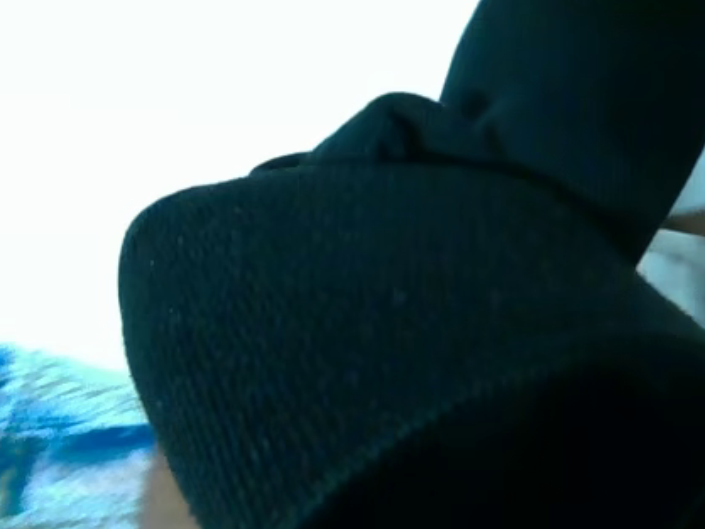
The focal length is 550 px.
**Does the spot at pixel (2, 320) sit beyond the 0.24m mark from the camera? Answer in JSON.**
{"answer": true}

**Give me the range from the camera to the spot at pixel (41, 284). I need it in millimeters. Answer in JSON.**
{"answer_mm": 570}

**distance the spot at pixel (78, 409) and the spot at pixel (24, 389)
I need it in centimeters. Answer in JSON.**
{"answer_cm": 5.7}

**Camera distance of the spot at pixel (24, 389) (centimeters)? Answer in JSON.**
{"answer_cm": 55.6}

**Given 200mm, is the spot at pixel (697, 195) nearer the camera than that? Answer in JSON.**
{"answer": false}

